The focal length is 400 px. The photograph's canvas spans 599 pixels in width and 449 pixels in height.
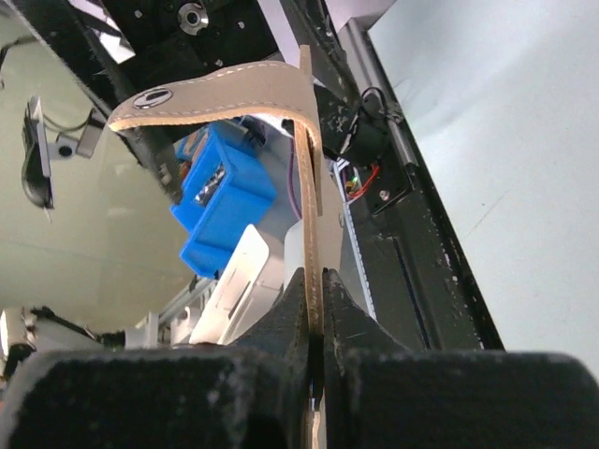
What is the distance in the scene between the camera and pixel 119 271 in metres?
1.709

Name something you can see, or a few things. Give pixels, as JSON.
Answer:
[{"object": "card holder", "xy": [229, 88]}]

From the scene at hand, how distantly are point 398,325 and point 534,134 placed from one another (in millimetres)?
260

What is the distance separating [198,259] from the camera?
0.792 m

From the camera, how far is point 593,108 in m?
0.368

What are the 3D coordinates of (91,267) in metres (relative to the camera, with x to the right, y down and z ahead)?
(-0.833, 0.171, 1.650)

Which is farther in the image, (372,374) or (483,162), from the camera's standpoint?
(483,162)

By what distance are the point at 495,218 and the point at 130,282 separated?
1.675 metres

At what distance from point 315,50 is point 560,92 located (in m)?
0.337

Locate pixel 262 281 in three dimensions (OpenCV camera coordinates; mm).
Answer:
(-59, 91, 653)

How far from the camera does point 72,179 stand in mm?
1328

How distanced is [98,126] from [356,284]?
0.627 metres

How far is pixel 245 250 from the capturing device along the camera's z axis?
693 mm

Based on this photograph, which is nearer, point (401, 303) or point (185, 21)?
point (185, 21)

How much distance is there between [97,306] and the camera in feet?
6.085

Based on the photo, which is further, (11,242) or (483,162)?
(11,242)

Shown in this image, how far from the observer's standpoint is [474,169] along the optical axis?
1.494ft

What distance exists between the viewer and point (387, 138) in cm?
56.7
